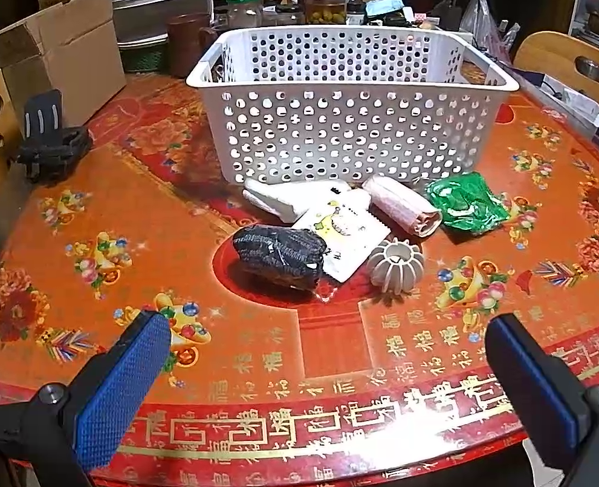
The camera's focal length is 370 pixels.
The photo places the spot at 240,248 at a depth of eleven inches.
The distance between the lens and the spot at 157,49 is twenty-five inches.
The spot at 26,355 appears at a camera distance of ten inches.
Along the optical axis, the spot at 390,169 is offset behind the spot at 483,397 by five inches.
Between the spot at 184,77 and the spot at 264,65, the lens is nearest to the spot at 264,65.
Taking depth into account, the spot at 240,248 and the spot at 184,77 are twenty inches apart.
